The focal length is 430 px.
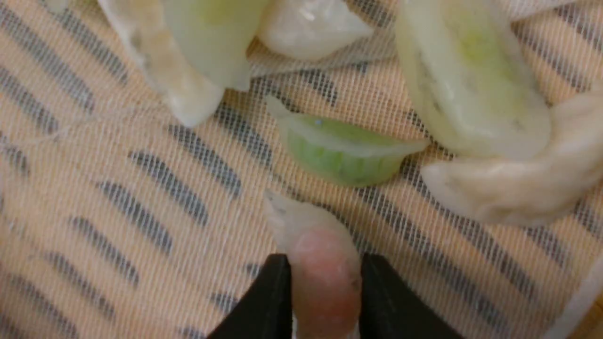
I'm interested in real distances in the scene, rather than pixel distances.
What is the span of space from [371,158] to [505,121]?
0.113 ft

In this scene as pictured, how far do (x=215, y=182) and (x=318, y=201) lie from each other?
3.2 cm

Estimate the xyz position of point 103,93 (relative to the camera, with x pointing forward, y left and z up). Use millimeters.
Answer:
(131, 63, 25)

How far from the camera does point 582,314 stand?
130 millimetres

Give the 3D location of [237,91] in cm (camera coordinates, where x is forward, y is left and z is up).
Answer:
(13.0, 2.2, 2.6)

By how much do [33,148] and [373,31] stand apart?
10.9cm

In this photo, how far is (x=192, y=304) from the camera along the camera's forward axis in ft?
0.44

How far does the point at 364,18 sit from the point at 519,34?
0.04m

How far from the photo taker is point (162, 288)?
13.3cm

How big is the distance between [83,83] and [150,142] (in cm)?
2.7

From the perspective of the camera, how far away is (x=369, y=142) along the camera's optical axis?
0.380 ft

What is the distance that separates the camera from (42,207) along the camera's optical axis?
13.2cm

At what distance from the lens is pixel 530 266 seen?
130 millimetres

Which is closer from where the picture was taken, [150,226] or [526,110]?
[526,110]

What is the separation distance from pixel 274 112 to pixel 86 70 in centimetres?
5.9

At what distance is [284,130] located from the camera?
0.12 m

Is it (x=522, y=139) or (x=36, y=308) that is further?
(x=36, y=308)

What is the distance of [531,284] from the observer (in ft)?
0.43

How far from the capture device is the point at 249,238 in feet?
0.43

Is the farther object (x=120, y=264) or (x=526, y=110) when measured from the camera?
(x=120, y=264)

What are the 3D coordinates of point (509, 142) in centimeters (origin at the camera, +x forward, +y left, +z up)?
(11.0, -5.1, 0.9)
